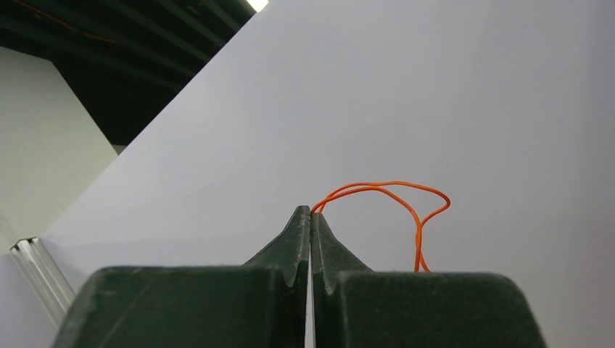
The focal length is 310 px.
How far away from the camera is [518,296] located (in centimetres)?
3.4

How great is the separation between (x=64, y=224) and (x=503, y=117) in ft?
2.43

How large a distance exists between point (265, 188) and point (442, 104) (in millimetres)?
283

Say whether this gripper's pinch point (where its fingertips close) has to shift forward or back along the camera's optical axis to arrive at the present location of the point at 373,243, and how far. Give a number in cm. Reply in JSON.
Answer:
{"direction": "forward", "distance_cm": 29.5}

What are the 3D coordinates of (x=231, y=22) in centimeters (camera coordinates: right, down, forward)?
(-55.2, -105.3, 211.3)

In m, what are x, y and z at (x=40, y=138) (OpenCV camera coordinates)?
(-0.973, -0.139, 1.103)

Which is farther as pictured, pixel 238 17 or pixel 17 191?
pixel 238 17

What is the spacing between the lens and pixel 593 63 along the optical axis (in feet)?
1.23

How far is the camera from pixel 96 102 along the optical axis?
6.089 ft

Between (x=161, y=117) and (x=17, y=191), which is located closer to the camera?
(x=161, y=117)

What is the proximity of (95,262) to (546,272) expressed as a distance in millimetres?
706

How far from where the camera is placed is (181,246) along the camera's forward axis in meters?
0.52

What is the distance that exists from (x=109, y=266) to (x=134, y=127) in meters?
1.97

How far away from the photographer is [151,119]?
2.28 meters

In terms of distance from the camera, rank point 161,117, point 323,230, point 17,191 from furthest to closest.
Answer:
1. point 17,191
2. point 161,117
3. point 323,230

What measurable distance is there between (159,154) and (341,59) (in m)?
0.34

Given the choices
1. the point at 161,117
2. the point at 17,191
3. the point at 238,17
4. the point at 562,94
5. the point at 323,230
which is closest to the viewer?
the point at 323,230

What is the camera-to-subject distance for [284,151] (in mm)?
479

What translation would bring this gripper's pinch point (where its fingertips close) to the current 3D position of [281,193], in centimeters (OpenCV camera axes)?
(-4.7, 0.6, 33.1)

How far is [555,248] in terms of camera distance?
39.0cm

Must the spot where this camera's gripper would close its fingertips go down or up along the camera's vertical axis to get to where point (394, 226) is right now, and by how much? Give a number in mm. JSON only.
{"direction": "down", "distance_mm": 51}

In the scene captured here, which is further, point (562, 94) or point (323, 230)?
point (562, 94)

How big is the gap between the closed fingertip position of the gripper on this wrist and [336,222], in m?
0.31

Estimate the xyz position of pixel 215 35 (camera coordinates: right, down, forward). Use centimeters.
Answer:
(-66.8, -97.5, 213.6)

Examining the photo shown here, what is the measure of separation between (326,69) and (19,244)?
0.61 metres

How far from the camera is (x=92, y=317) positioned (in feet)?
0.10

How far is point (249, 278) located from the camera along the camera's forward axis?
3.4 centimetres
